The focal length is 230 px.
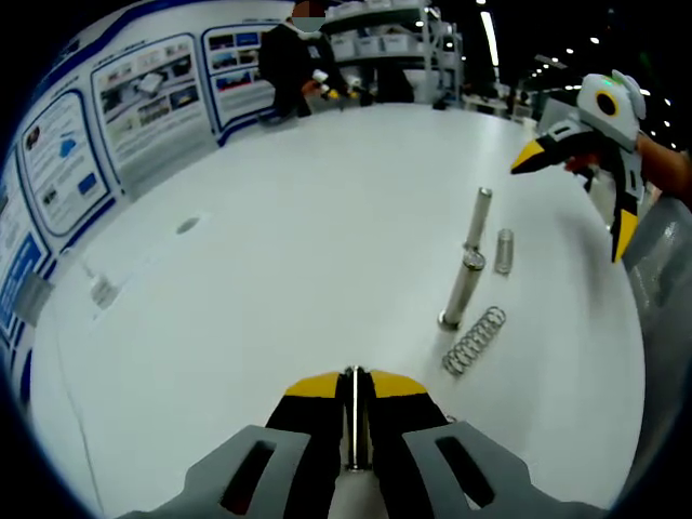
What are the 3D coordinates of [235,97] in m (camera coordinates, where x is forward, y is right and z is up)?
(1.487, -1.039, 1.525)

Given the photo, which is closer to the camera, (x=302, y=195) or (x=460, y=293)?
(x=460, y=293)

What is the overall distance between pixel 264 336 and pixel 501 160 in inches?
20.12

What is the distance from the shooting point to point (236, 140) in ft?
5.680

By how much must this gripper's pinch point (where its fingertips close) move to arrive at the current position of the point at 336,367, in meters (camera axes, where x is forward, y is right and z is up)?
(0.012, -0.011, -0.003)

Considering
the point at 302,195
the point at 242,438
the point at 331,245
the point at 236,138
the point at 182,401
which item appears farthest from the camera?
the point at 236,138

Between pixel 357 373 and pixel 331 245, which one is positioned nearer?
pixel 357 373

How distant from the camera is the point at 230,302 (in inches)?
6.73

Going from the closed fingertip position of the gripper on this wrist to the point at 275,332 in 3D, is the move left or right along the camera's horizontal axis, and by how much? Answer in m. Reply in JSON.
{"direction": "left", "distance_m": 0.055}

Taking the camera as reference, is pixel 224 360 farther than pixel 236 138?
No

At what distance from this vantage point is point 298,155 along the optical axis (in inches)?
17.34

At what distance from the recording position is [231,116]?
1.565 meters

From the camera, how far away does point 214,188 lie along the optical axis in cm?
37.7

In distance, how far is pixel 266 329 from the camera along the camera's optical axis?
0.496ft

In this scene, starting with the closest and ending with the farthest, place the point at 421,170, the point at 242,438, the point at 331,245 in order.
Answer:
the point at 242,438
the point at 331,245
the point at 421,170

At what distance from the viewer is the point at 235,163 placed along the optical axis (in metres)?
0.491

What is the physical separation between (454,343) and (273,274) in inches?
5.97

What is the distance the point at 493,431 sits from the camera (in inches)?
3.28

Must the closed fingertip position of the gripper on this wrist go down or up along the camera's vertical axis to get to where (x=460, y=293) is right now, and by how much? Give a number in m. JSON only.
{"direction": "up", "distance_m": 0.043}

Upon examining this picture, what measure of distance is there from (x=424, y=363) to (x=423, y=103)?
93.86 inches

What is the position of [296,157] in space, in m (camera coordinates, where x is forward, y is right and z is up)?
(0.429, -0.108, 0.222)

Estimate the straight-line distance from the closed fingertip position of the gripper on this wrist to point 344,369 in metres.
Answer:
0.013

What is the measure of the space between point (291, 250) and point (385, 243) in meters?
0.087

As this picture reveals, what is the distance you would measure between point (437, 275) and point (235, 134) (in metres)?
2.249

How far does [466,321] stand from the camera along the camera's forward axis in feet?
0.455

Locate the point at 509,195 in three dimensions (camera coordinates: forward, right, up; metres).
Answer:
(0.256, 0.227, 0.099)

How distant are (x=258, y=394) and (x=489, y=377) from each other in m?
0.141
